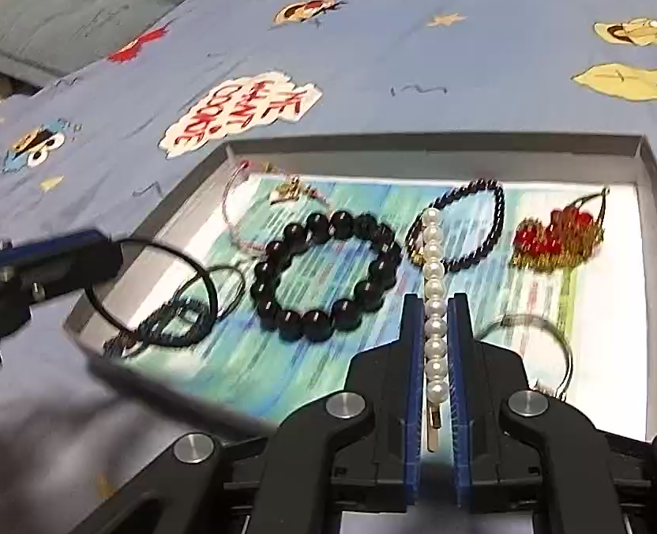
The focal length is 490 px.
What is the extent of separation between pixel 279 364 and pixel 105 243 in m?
0.10

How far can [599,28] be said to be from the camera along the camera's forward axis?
1.321 feet

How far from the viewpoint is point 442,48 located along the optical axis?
1.467 ft

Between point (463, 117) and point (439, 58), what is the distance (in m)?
0.13

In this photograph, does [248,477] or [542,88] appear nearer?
[248,477]

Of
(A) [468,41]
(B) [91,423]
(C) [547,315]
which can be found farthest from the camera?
(A) [468,41]

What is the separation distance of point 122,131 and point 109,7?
49.6cm

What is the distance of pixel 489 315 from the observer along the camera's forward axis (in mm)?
216

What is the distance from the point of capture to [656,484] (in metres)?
0.06

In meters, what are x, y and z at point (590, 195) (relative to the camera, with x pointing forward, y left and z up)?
(0.240, -0.145, 0.037)

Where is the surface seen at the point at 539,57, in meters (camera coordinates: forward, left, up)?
(0.384, -0.190, 0.191)

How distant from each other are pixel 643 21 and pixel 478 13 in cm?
20.2

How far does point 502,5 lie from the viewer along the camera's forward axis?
0.51 m

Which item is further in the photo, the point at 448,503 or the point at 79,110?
the point at 79,110

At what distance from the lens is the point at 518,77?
1.200 ft

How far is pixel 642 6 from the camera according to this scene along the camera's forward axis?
1.399 ft

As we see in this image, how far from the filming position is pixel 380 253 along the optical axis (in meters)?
0.26

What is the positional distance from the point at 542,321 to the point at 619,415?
2.29 inches

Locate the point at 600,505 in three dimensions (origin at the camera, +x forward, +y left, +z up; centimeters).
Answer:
(5.5, -3.5, -3.5)

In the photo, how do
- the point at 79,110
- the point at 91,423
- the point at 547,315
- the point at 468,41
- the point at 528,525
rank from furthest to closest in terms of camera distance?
1. the point at 79,110
2. the point at 468,41
3. the point at 91,423
4. the point at 547,315
5. the point at 528,525

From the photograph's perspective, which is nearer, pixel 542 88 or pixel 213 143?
pixel 542 88

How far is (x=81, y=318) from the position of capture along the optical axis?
0.864ft

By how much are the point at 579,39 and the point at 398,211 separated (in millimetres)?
296
